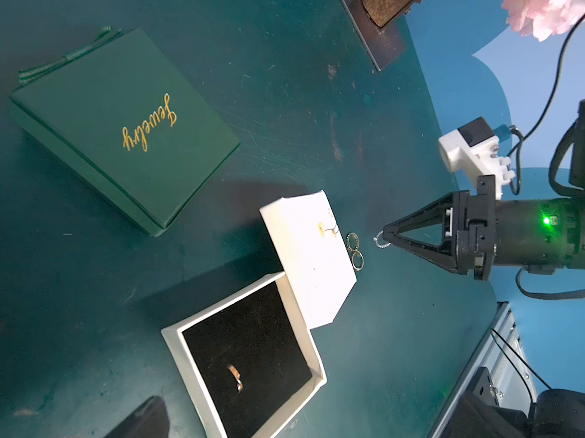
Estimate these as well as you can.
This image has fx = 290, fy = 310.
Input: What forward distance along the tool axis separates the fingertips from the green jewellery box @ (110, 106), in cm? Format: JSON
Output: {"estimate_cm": 10.1}
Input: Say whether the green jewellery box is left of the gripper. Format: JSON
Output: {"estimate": true}
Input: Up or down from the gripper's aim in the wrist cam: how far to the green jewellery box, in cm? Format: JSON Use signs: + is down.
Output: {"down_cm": -7.3}
